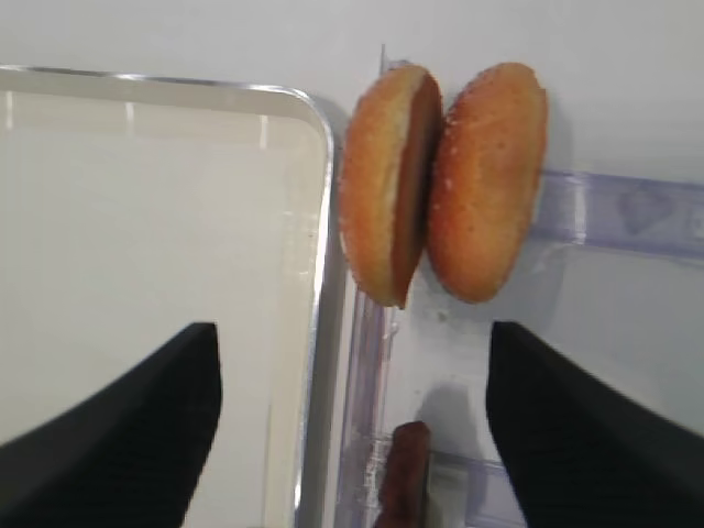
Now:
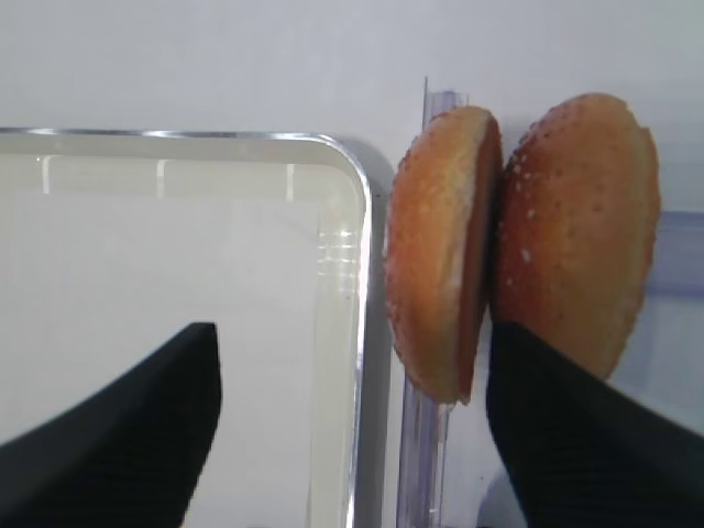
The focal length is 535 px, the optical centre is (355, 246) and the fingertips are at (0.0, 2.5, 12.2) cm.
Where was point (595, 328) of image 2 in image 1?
[496, 237]
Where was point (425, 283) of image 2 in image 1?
[368, 195]
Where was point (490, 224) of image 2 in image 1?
[426, 164]
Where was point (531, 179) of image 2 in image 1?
[456, 125]
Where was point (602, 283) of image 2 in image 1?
[501, 202]
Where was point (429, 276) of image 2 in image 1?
[371, 189]
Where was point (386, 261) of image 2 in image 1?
[339, 184]
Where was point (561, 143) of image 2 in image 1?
[480, 97]
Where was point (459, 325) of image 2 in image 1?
[394, 230]
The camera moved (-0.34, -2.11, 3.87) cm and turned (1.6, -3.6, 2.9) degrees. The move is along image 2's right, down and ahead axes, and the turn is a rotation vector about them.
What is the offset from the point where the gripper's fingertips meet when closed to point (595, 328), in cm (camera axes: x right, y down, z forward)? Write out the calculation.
In image 1: (496, 237)
Lens distortion: small
Without the rotation = (496, 237) rotated by (-1.6, 3.6, -2.9) degrees = (532, 244)
Disparity in y = 244 - 328 = -84 px
Pixels from centre = 244 - 246 = -2 px
Depth = (focal length × move down - pixels from centre × move ahead) / disparity = (535 × (-2.11) - (-2) × 3.87) / (-84) = (-1128.85 - (-7.74)) / (-84) = -1121.11 / (-84) = 13.3 cm
Right of the camera = (x - centre x) × depth / focal length = (595 - 355) × 13.3 / 535 = 6.0 cm
Down from the camera = (y - centre y) × depth / focal length = (328 - 246) × 13.3 / 535 = 2.0 cm
From the fingertips = (right, down, depth) - fingertips = (6.0, 2.0, 13.3) - (0.0, 2.5, 12.2) = (6.0, -0.5, 1.1) cm
Between the fingers? no
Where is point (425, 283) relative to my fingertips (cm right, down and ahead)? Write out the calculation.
In image 1: (368, 195)
Lens distortion: small
Without the rotation = (368, 195) rotated by (-1.6, 3.6, -2.9) degrees = (399, 208)
Disparity in y = 208 - 283 = -75 px
Pixels from centre = 208 - 246 = -38 px
Depth = (focal length × move down - pixels from centre × move ahead) / disparity = (535 × (-2.11) - (-38) × 3.87) / (-75) = (-1128.85 - (-147.06)) / (-75) = -981.79 / (-75) = 13.1 cm
Right of the camera = (x - centre x) × depth / focal length = (425 - 355) × 13.1 / 535 = 1.7 cm
Down from the camera = (y - centre y) × depth / focal length = (283 - 246) × 13.1 / 535 = 0.9 cm
From the fingertips = (right, down, depth) - fingertips = (1.7, 0.9, 13.1) - (0.0, 2.5, 12.2) = (1.7, -1.6, 0.9) cm
Between the fingers? maybe
